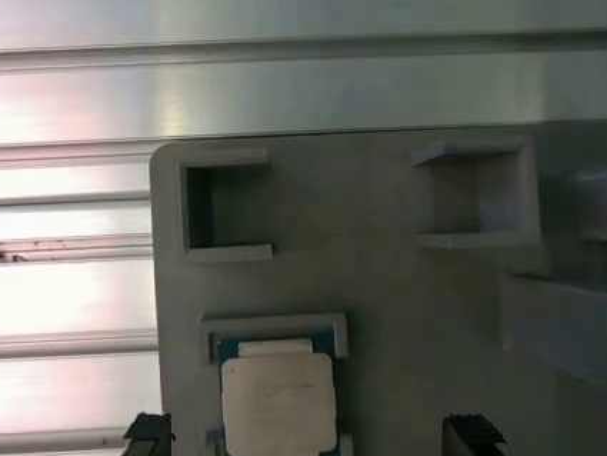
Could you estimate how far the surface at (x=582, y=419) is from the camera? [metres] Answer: 0.243 m
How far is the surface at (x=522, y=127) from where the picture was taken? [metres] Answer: 0.242 m
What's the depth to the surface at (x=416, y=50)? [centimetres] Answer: 24.1 cm
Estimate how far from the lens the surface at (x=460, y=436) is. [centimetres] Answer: 12.5 cm
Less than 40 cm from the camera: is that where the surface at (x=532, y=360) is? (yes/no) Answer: Yes
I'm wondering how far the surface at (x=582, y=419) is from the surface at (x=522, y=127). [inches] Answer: 4.9 in
